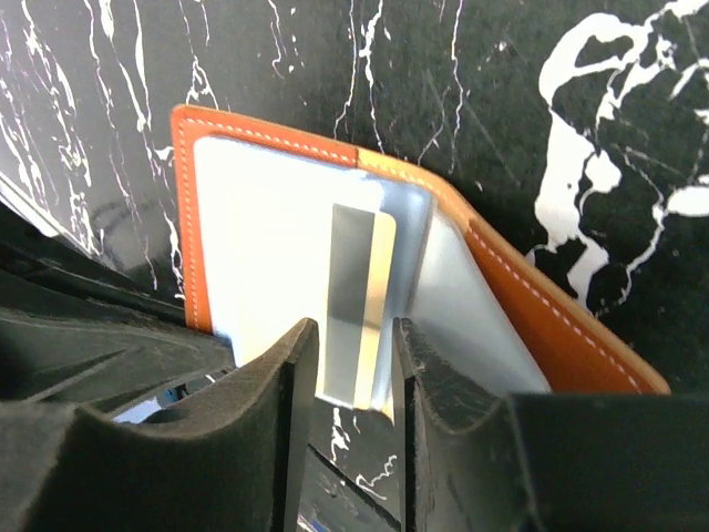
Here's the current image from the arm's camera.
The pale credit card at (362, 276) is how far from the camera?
14.3 cm.
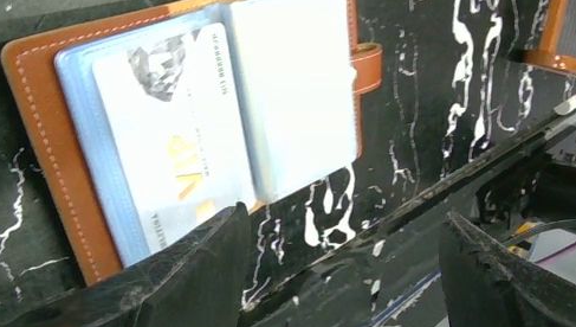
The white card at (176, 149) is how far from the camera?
20.2 cm.
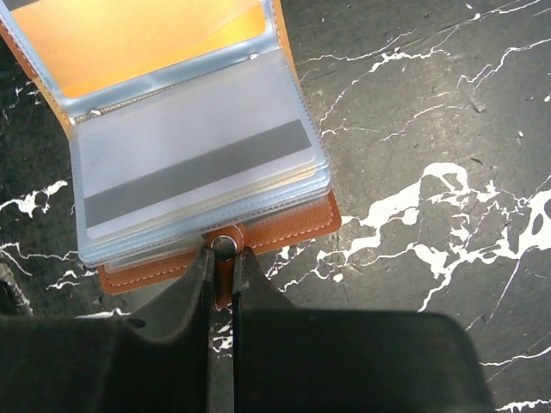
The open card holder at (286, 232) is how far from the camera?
14.1 cm.
